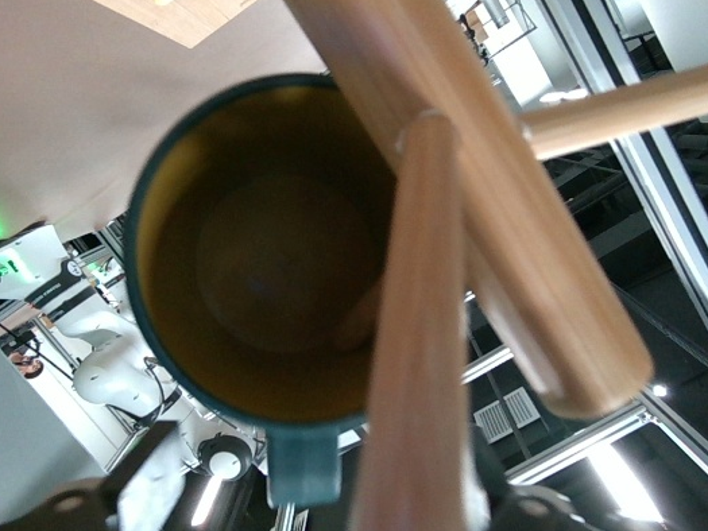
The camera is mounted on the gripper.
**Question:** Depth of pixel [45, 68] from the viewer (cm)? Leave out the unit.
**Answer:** 50.2

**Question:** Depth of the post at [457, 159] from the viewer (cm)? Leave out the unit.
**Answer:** 8.7

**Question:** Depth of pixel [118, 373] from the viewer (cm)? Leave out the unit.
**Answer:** 110.5

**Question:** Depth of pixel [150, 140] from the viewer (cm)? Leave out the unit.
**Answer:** 107.8

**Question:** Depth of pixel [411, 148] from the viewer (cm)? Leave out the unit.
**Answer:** 8.6

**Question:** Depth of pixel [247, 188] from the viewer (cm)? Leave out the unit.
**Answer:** 15.0

